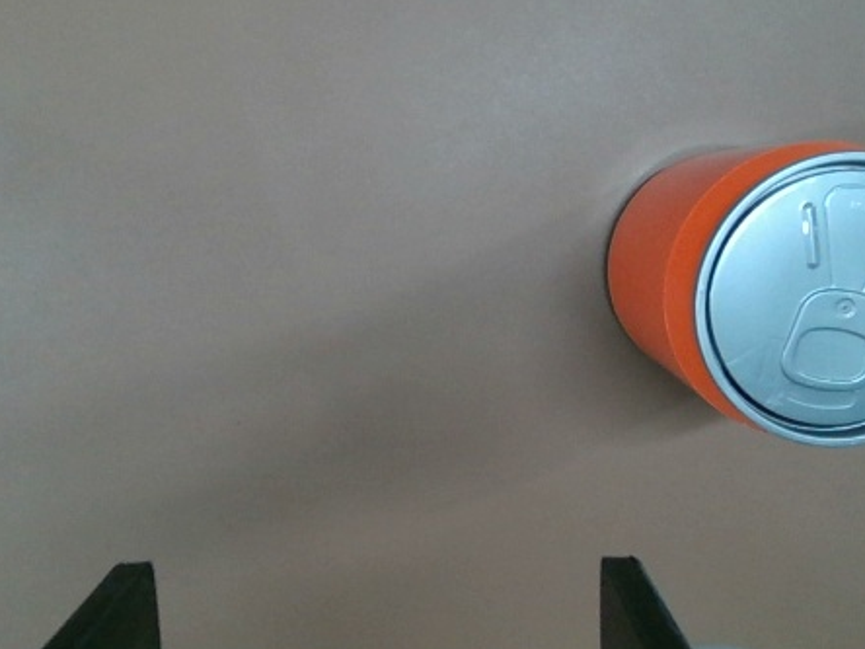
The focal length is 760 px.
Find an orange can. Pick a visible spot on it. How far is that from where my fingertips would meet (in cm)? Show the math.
Where the fingertips would meet: at (379, 570), depth ≈ 16.4 cm
Orange can: at (807, 281), depth ≈ 41.3 cm
Ahead = object depth - fingertip depth = 41.3 - 16.4 = 24.9 cm
Right of the fingertips ≈ 21.9 cm
Down from the fingertips ≈ -6.7 cm
Distance = sqrt(ahead^2 + right^2 + down^2) = sqrt(24.9^2 + 21.9^2 + (-6.7)^2) = 33.8 cm
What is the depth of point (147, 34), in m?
0.61
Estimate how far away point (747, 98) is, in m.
0.59
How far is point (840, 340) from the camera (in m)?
0.42
